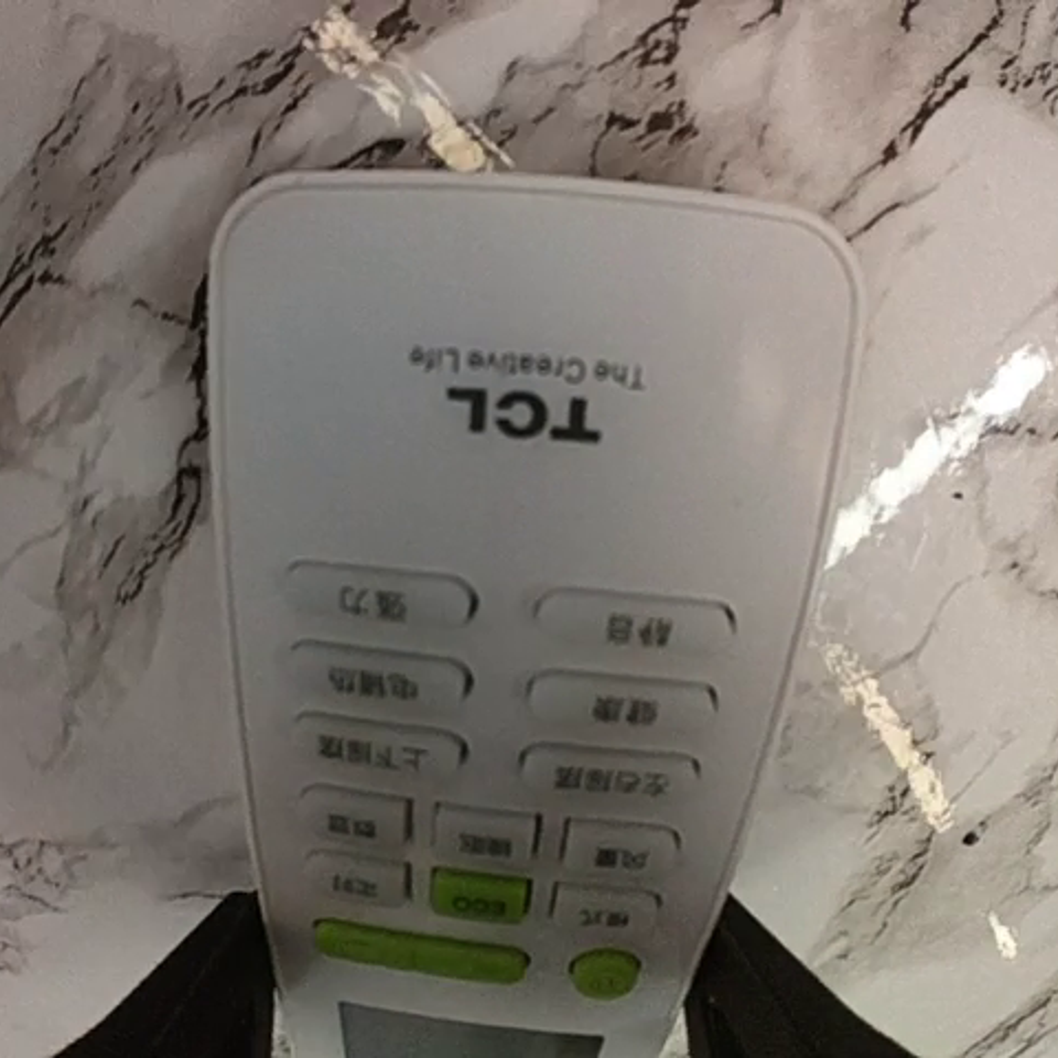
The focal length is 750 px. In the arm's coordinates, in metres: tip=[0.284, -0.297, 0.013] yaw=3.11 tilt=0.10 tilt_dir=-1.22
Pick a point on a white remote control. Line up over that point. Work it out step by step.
White remote control: at (527, 413)
Spot straight below the gripper: (477, 931)
Gap right in the image ≈ 0.006 m
Gap up in the image ≈ 0.070 m
Image right, in the arm's axes = (cos(yaw), sin(yaw)) = (cos(3.11), sin(3.11)) = (-1.000, 0.032)
Image up, in the arm's axes = (-sin(yaw), cos(yaw)) = (-0.032, -1.000)
Move = gap right * image right + gap up * image up = 0.006 * (-1.000, 0.032) + 0.070 * (-0.032, -1.000) = (-0.008, -0.070) m
Goal = tip + move = (0.284, -0.297) + (-0.008, -0.070) = (0.276, -0.367) m
Distance to move = sqrt((-0.008)^2 + (-0.070)^2) = 0.070 m
Already lined up (within 0.02 m)? 0.070 >= 0.02, so no
